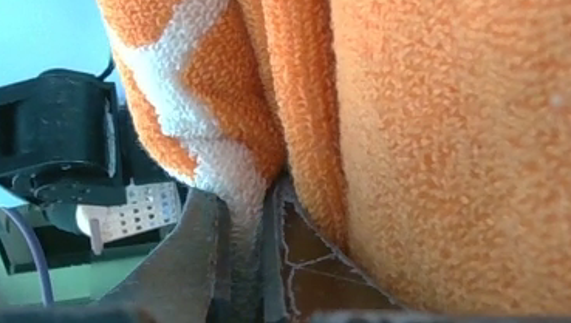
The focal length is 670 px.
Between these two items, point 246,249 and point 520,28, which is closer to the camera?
point 520,28

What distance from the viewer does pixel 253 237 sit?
0.357 ft

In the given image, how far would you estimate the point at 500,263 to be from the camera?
0.274ft

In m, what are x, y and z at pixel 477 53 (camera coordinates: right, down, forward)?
(0.022, -0.013, 0.079)

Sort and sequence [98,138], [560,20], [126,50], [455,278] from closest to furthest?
[560,20] → [455,278] → [126,50] → [98,138]

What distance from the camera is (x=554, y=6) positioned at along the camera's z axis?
69 millimetres

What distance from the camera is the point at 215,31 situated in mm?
114

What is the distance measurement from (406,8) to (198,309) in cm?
4.6

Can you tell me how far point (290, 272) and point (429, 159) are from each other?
2.4 cm

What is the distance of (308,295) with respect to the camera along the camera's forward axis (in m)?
0.083

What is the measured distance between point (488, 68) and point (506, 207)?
17mm

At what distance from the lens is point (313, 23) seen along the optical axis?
0.343 feet

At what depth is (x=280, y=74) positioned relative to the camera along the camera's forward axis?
10.9 cm

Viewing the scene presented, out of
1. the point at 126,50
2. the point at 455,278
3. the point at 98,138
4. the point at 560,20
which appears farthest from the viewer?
the point at 98,138

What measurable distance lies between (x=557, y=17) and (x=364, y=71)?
0.108 ft

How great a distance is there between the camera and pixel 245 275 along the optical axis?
107 millimetres

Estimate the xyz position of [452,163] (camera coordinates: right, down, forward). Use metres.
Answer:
(0.021, 0.000, 0.086)

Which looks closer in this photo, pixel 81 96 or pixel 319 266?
pixel 319 266

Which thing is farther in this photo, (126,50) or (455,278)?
(126,50)

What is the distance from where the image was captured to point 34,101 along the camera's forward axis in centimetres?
43.6

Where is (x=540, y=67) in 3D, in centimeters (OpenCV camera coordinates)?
(2.7, -1.0, 7.2)

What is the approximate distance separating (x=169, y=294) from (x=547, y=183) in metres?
0.045

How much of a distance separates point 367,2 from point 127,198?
0.392m
